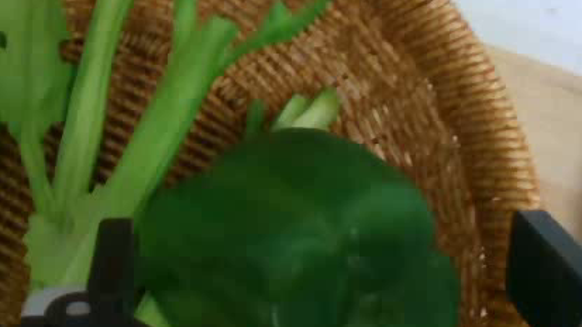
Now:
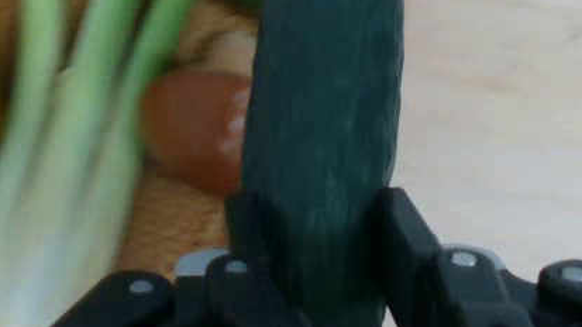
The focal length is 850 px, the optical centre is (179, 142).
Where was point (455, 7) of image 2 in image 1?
out of view
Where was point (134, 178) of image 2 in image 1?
out of view
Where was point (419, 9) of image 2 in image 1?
out of view
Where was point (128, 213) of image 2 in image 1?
out of view
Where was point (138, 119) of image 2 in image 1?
out of view
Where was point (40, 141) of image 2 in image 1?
out of view
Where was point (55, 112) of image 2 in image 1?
out of view
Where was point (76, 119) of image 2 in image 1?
out of view
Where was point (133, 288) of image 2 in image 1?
on the gripper
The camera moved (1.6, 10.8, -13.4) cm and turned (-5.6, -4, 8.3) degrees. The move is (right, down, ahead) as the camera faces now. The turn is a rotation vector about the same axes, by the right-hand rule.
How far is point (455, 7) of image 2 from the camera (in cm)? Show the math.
Match in image 1: out of view, so can't triangulate
Estimated depth ≈ 42.6 cm
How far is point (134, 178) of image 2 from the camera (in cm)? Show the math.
Match in image 1: out of view, so can't triangulate
Estimated depth ≈ 37.9 cm
